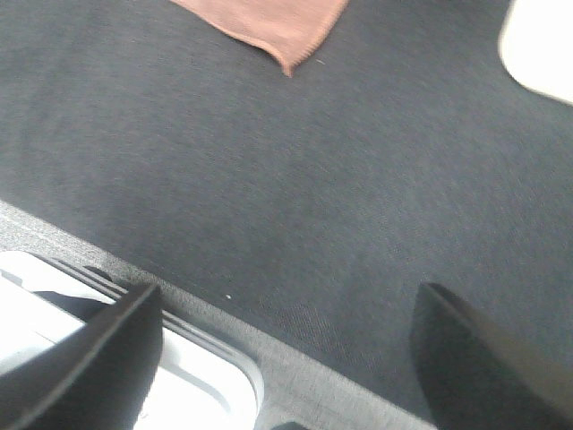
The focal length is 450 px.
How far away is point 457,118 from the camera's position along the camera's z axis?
0.326 m

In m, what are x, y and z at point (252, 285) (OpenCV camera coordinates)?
(-0.023, 0.059, 0.310)

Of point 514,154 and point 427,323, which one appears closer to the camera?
point 427,323

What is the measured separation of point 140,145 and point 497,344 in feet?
0.979

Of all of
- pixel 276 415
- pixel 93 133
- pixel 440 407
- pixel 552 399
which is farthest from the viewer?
pixel 93 133

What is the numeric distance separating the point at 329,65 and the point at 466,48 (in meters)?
0.102

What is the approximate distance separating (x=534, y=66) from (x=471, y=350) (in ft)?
0.946

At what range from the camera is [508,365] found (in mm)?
77

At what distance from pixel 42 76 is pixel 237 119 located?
0.514 ft

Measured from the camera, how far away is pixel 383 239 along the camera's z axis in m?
0.312

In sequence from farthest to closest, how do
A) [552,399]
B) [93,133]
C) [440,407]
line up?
[93,133]
[440,407]
[552,399]

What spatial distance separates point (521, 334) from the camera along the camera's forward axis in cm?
29.5

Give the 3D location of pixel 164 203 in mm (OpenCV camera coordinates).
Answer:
(-89, 3, 325)

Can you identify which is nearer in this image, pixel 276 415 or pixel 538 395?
pixel 538 395

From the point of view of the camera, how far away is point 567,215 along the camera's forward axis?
0.309 meters

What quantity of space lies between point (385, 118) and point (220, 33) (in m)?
0.143

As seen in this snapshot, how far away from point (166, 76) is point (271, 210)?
0.435 feet

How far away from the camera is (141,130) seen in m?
0.337

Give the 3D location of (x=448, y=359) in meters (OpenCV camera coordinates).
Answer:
(0.035, 0.034, 0.097)

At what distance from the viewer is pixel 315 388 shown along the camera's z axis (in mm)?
294

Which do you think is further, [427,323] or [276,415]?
[276,415]

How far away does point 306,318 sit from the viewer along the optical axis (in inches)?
11.96

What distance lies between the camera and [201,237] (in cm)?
31.8
